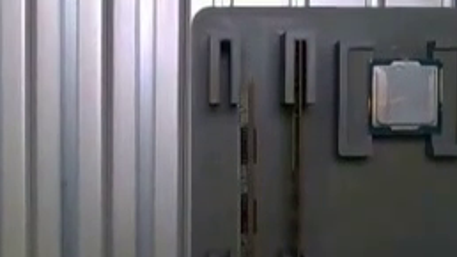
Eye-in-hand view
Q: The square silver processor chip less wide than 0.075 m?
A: Yes.
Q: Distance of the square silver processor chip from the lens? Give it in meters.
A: About 0.341 m.
